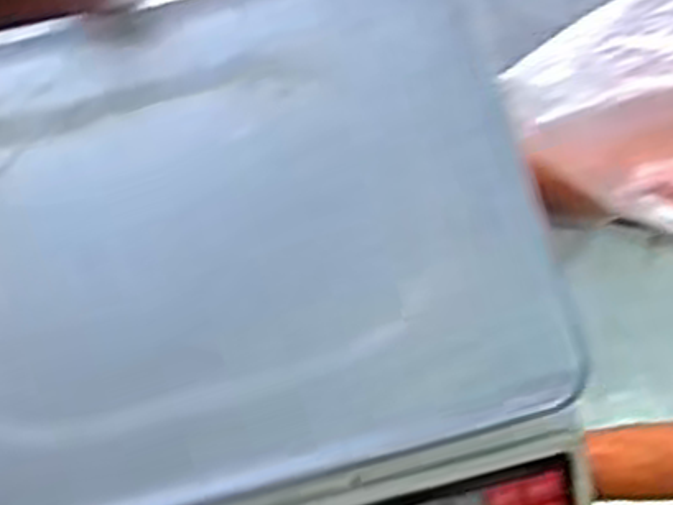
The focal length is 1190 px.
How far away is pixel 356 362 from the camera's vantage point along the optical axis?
531 mm

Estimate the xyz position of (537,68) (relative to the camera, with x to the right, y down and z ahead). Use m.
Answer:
(0.091, -0.084, 0.578)

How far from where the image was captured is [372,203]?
53.8 centimetres

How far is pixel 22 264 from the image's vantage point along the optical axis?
51.6 cm

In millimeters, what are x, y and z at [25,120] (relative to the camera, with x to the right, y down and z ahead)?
(-140, -59, 531)

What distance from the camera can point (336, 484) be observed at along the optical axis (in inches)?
20.69

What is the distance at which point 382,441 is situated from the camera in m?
0.529

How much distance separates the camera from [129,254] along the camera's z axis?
52.9 centimetres

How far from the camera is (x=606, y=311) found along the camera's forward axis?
64.2cm

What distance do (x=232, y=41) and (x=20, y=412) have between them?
0.193 metres

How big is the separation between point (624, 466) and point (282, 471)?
171 mm

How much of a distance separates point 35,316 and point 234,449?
0.347 feet

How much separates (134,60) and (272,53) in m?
0.063

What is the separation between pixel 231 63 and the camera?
0.549 meters

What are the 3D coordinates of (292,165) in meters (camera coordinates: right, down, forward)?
(-0.021, -0.039, 0.540)

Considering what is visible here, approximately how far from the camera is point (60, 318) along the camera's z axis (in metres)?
0.517

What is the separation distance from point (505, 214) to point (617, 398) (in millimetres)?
149

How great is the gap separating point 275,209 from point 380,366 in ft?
0.275
